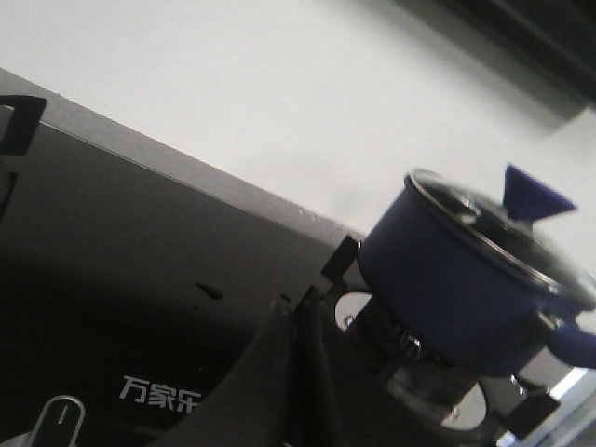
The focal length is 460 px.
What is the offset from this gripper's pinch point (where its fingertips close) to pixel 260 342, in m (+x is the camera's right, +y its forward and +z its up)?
(-0.007, -0.027, 0.006)

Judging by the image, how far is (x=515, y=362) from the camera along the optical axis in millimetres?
322

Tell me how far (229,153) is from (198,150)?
0.04 metres

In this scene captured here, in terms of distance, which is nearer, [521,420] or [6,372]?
[6,372]

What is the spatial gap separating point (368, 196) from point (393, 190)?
3.6cm

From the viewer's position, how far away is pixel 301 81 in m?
0.56

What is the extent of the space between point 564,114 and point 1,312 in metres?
0.67

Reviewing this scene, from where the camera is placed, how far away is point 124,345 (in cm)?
27.6

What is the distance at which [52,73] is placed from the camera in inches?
19.96

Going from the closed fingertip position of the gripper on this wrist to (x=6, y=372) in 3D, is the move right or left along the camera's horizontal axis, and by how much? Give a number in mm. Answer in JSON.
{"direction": "left", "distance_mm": 142}

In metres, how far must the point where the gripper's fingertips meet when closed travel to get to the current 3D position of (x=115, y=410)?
0.17

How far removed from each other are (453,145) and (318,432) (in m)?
0.59

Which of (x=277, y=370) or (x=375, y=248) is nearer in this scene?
(x=277, y=370)

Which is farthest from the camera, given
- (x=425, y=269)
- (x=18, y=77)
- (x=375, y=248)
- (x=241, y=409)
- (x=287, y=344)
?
(x=18, y=77)

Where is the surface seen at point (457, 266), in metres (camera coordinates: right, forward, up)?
(0.106, 0.306, -0.041)

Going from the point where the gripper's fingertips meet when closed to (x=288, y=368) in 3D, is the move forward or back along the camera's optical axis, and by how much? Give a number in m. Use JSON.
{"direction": "back", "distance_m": 0.034}

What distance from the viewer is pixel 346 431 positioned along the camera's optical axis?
6.4 centimetres

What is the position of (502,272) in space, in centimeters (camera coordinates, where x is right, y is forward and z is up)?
(12.9, 29.2, -4.3)

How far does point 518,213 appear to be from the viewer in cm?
34.6

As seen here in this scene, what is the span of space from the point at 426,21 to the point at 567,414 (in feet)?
1.53

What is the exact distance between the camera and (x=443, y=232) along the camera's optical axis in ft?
1.02

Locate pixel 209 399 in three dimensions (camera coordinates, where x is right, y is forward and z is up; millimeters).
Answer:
(-13, 69, -29)

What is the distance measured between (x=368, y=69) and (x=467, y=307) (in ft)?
1.13

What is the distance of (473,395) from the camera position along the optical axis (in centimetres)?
39.9

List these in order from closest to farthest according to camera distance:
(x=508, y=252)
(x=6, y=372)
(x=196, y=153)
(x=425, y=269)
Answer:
(x=6, y=372)
(x=508, y=252)
(x=425, y=269)
(x=196, y=153)

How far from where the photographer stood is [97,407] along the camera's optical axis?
0.24 m
